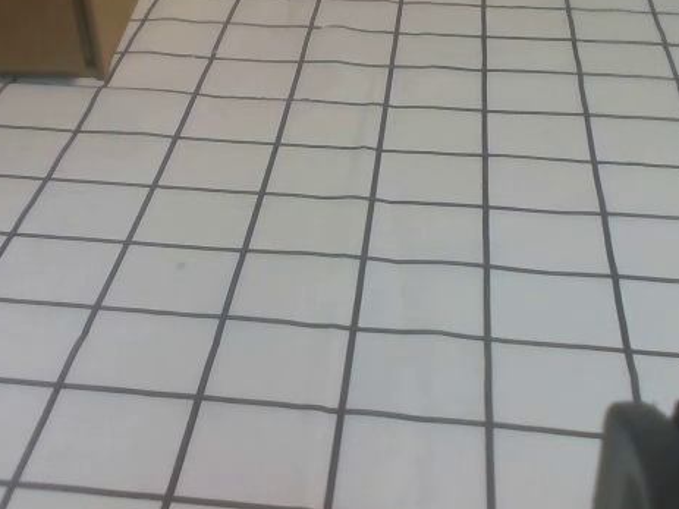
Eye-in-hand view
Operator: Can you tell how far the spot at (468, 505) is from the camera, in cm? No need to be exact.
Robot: roughly 26 cm
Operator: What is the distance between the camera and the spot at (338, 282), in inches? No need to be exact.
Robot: roughly 13 in
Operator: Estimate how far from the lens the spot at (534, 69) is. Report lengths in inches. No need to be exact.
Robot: roughly 18 in
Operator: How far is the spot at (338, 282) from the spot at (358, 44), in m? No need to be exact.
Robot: roughly 0.19 m
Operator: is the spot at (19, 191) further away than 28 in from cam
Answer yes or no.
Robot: no
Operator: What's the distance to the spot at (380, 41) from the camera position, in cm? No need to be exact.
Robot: roughly 48 cm
